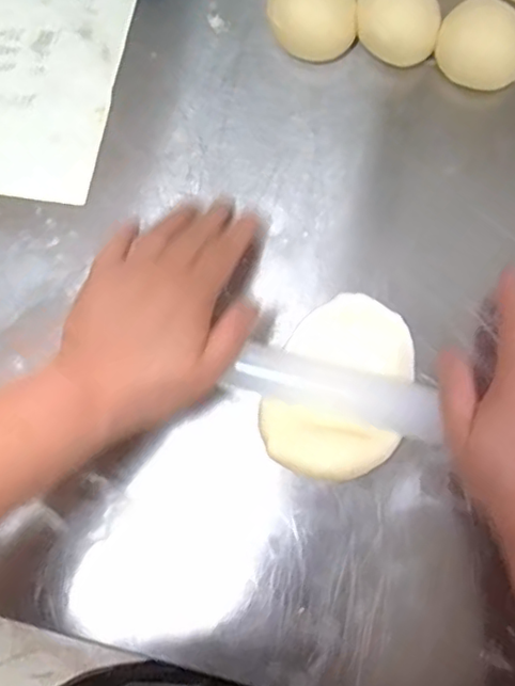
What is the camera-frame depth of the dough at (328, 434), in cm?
39.8
